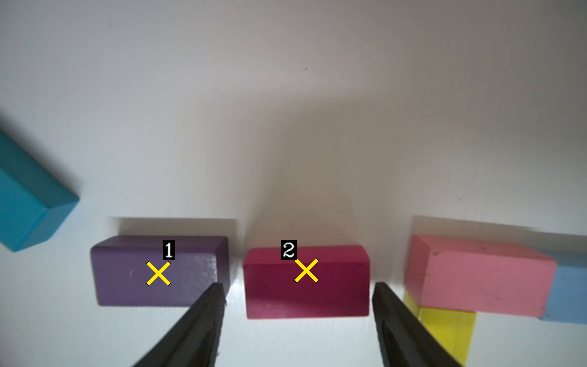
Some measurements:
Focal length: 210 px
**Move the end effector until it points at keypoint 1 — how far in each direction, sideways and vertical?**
0.065 m to the left, 0.008 m up

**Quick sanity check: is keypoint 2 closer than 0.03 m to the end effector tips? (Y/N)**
Y

